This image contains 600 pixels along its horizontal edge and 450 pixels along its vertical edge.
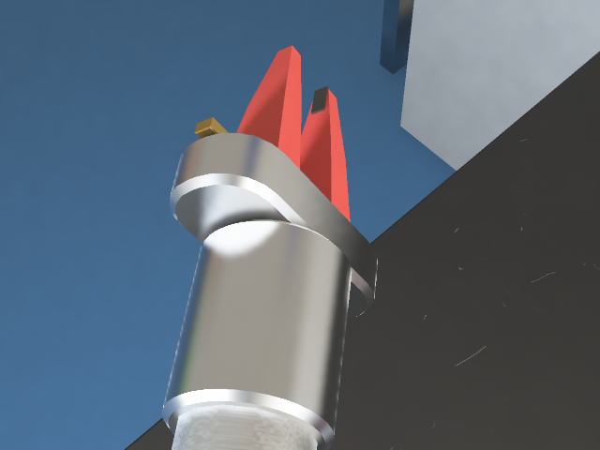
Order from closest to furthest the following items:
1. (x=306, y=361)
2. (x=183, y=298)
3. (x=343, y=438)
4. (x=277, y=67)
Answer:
(x=306, y=361), (x=277, y=67), (x=343, y=438), (x=183, y=298)

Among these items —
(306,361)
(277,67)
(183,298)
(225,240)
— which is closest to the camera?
(306,361)

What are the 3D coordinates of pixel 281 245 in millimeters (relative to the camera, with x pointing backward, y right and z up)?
(-327, -7, -8)

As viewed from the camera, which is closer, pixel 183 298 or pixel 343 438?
pixel 343 438

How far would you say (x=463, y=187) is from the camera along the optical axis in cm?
71.3

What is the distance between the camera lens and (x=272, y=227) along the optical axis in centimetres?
33.1

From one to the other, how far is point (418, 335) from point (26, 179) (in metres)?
1.26

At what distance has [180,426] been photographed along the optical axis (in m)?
0.30

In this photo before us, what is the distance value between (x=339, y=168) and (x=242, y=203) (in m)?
0.09

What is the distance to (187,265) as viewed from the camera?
160.4 centimetres

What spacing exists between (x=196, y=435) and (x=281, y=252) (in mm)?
75

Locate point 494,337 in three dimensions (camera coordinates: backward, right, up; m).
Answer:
(-0.644, 0.147, -0.085)

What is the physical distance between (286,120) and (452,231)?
0.35m

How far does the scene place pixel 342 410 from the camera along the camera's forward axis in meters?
0.62

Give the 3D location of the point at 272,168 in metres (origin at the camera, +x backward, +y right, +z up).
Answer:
(-0.331, -0.011, 0.022)

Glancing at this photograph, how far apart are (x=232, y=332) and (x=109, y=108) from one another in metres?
1.57

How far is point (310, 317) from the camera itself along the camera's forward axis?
1.033 ft

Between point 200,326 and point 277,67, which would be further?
point 277,67

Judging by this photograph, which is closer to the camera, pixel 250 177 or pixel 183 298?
pixel 250 177

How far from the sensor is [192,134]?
5.776 ft

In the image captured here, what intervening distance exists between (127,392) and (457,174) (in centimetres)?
93.5

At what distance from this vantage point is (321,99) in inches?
16.84

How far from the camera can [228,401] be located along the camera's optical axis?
29.2 centimetres
